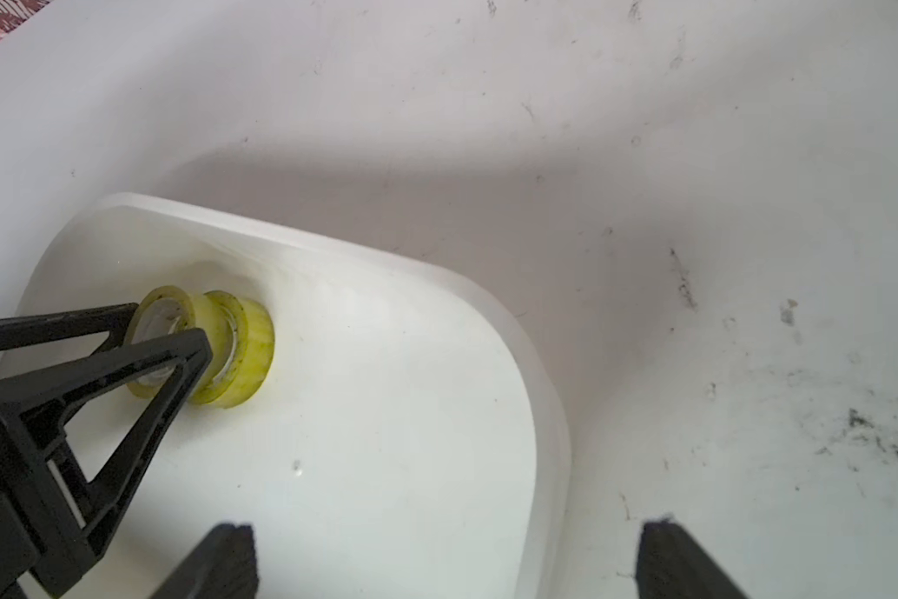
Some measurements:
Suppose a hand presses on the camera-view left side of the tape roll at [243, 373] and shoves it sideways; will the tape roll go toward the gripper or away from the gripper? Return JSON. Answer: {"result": "toward the gripper"}
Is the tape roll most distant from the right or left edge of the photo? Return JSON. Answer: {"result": "right"}
